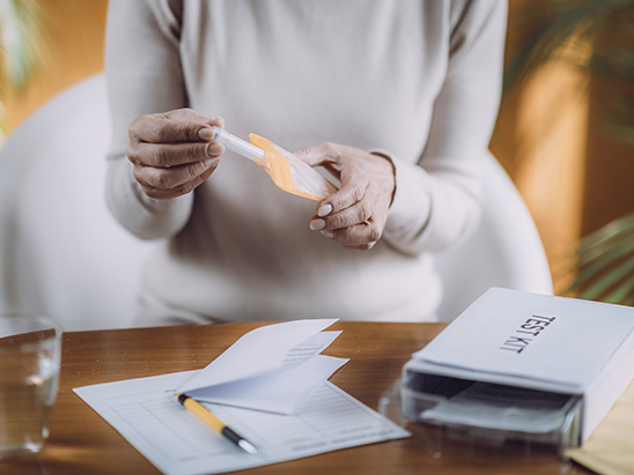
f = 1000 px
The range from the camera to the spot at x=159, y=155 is 41.2 inches.
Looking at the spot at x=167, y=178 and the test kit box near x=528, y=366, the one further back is the spot at x=167, y=178.
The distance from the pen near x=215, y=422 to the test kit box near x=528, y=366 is 10.1 inches.
